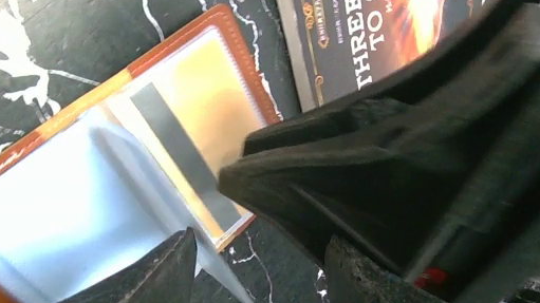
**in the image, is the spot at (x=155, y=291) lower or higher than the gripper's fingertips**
Lower

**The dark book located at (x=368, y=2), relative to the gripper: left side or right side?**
Right

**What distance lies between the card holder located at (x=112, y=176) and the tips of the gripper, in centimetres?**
6.9 cm

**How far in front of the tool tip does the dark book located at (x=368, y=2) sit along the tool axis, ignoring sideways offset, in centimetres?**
17.0 cm

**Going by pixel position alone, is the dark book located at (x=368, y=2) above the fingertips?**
Yes

